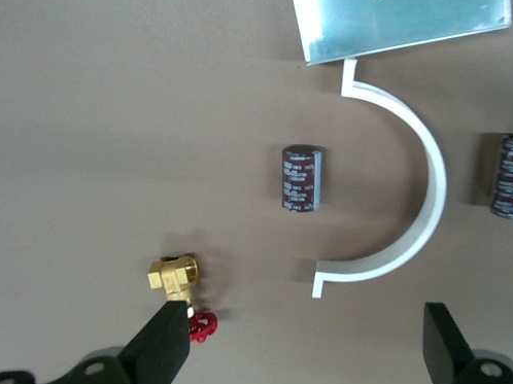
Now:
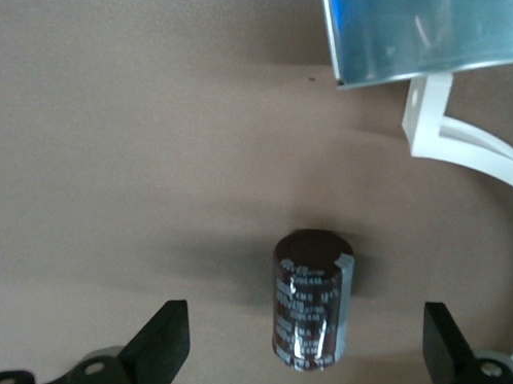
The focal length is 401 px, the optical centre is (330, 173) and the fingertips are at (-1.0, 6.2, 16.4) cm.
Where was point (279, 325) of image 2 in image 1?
[285, 188]
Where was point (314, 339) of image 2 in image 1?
[303, 192]
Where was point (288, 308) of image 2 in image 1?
[289, 175]
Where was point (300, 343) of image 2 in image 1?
[295, 195]
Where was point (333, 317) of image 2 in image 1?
[311, 180]
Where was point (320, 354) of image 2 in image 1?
[306, 202]
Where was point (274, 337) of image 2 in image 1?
[282, 197]
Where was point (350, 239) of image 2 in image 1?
[319, 147]
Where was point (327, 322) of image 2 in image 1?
[308, 183]
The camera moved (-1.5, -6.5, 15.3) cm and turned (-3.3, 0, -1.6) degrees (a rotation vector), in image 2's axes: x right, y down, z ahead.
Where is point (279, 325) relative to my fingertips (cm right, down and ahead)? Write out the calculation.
Same point in image 1: (285, 188)
Lens distortion: small
Corrected for the turn = (285, 188) rotated by (3.3, 0, 1.6) degrees = (285, 164)
Disparity in y = 164 − 325 = -161 px
Pixels from centre = 164 − 173 = -9 px
Depth = (focal length × move down − pixels from centre × move ahead) ÷ disparity = (401 × (-6.5) − (-9) × 15.3) ÷ (-161) = (-2606.5 − (-137.7)) ÷ (-161) = -2468.8 ÷ (-161) = 15.3 cm
Right of the camera = (x − centre x) × depth ÷ focal length = (279 − 330) × 15.3 ÷ 401 = -1.9 cm
Down from the camera = (y − centre y) × depth ÷ focal length = (325 − 173) × 15.3 ÷ 401 = 5.8 cm
From the fingertips = (right, down, depth) − fingertips = (-1.9, 5.8, 15.3) − (-1.0, 6.2, 16.4) = (-0.9, -0.4, -1.1) cm
Would closing now pinch that exact spot? yes
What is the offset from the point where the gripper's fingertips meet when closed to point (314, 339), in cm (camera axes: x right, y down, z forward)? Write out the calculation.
Same point in image 1: (303, 192)
Lens distortion: small
Corrected for the turn = (303, 192) rotated by (3.3, 0, 1.6) degrees = (303, 168)
Disparity in y = 168 − 339 = -171 px
Pixels from centre = 168 − 173 = -5 px
Depth = (focal length × move down − pixels from centre × move ahead) ÷ disparity = (401 × (-6.5) − (-5) × 15.3) ÷ (-171) = (-2606.5 − (-76.5)) ÷ (-171) = -2530 ÷ (-171) = 14.8 cm
Right of the camera = (x − centre x) × depth ÷ focal length = (314 − 330) × 14.8 ÷ 401 = -0.6 cm
Down from the camera = (y − centre y) × depth ÷ focal length = (339 − 173) × 14.8 ÷ 401 = 6.1 cm
From the fingertips = (right, down, depth) − fingertips = (-0.6, 6.1, 14.8) − (-1.0, 6.2, 16.4) = (0.4, -0.1, -1.6) cm
Would closing now pinch that exact spot? yes
